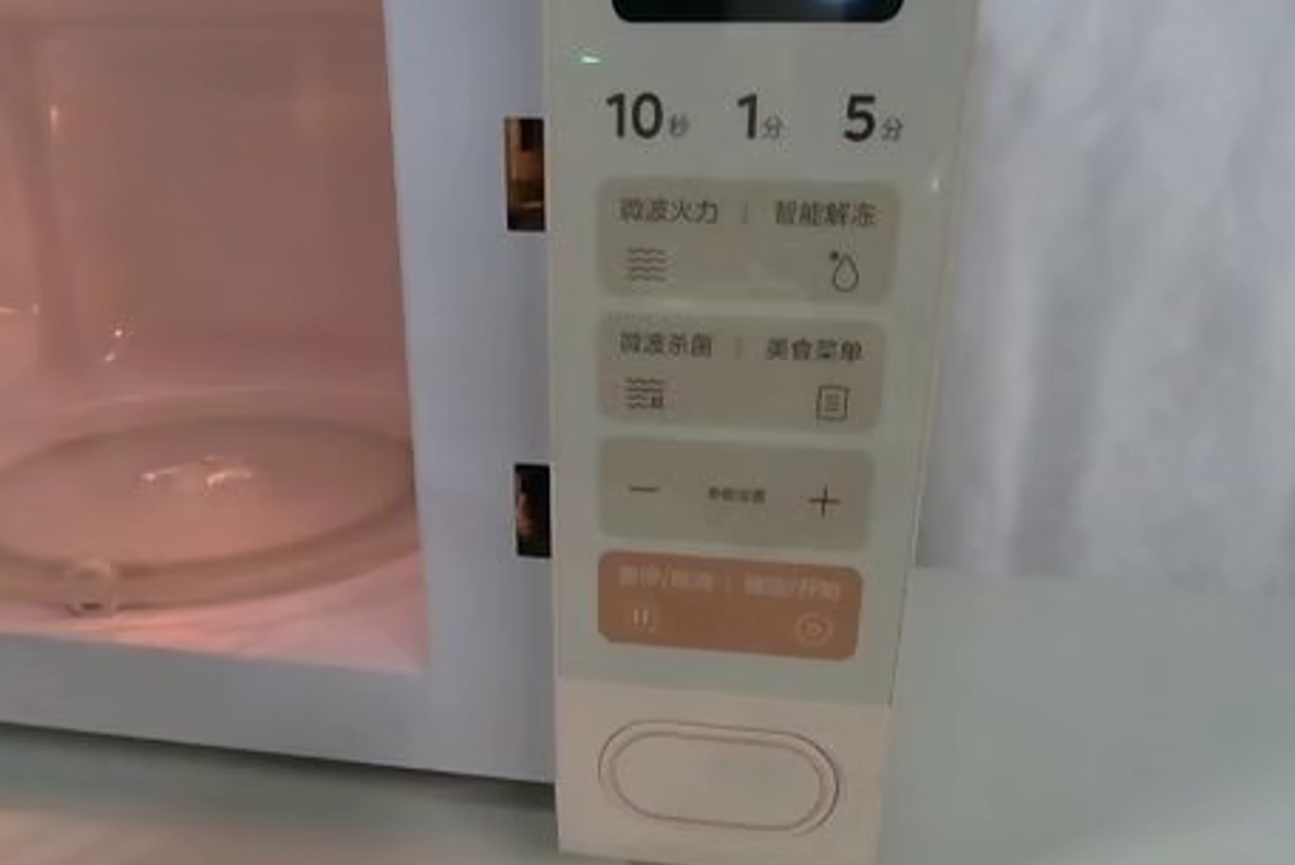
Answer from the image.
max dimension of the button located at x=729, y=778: 5.7 centimetres
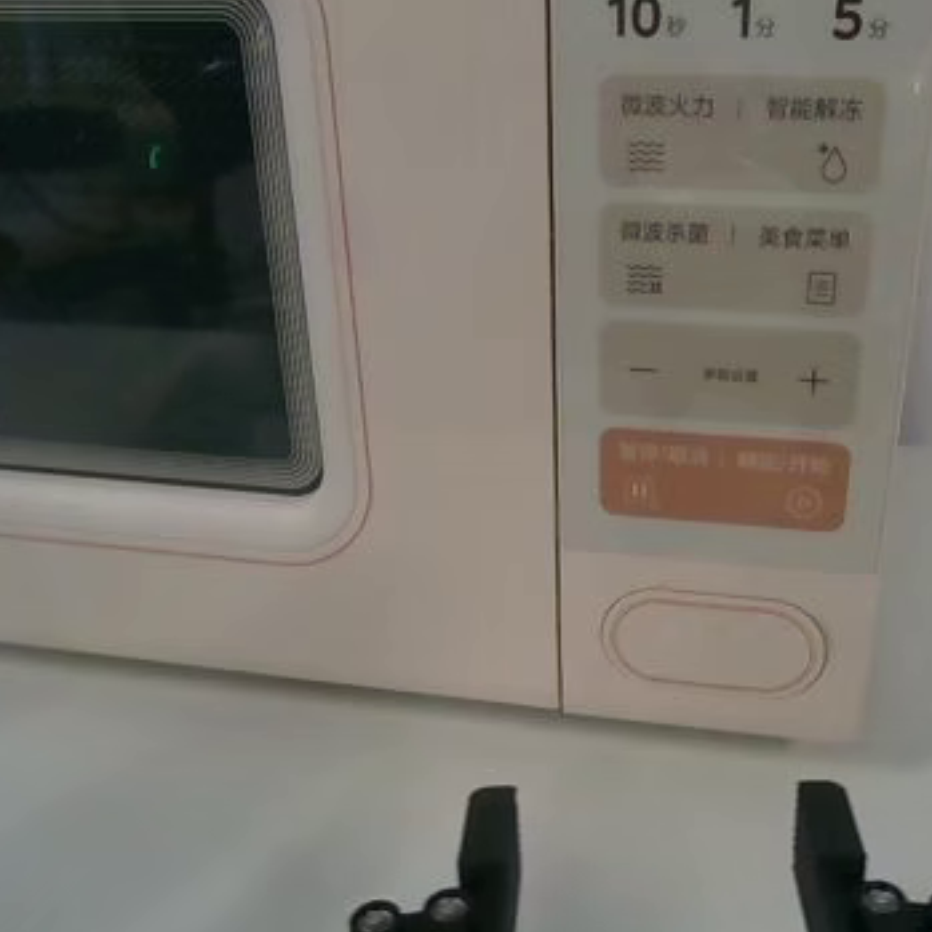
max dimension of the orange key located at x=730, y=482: 5.8 centimetres
